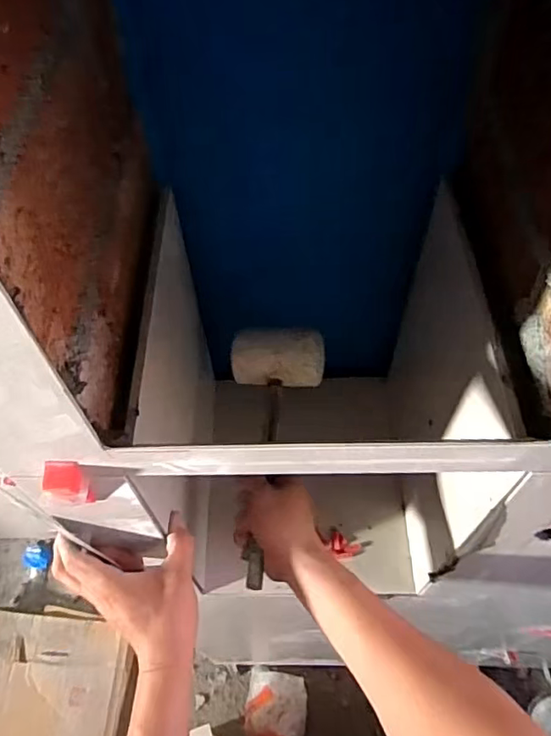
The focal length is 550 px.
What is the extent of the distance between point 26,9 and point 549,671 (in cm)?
164.0

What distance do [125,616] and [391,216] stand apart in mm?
505

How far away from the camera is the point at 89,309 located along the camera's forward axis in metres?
0.35

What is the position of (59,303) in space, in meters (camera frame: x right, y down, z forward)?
(-0.122, -0.036, 0.305)

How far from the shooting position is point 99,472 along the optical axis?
36.3 centimetres

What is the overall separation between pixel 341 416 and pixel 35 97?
0.68 meters

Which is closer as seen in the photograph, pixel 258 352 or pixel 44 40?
pixel 44 40

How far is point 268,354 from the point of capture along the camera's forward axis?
0.63m

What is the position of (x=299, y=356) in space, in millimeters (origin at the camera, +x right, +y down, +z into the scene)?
(27, -13, 631)

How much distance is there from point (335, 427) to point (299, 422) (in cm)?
5.6

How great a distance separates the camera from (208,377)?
0.73 meters

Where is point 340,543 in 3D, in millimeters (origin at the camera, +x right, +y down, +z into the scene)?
(82, 225, 713)

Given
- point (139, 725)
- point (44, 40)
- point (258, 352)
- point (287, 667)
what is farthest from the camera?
point (287, 667)

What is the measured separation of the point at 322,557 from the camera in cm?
48.9

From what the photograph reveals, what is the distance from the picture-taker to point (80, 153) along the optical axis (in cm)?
34.1

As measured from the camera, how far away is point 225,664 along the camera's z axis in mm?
1368

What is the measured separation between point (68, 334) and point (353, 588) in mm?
325

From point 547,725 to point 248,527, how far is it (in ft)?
3.66

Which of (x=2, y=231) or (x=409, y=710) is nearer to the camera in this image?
(x=2, y=231)

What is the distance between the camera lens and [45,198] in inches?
11.21

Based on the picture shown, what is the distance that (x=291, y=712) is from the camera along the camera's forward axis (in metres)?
1.28

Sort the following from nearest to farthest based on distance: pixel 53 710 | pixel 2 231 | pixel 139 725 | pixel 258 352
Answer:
pixel 2 231 → pixel 139 725 → pixel 258 352 → pixel 53 710

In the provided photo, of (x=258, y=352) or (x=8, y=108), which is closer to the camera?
(x=8, y=108)
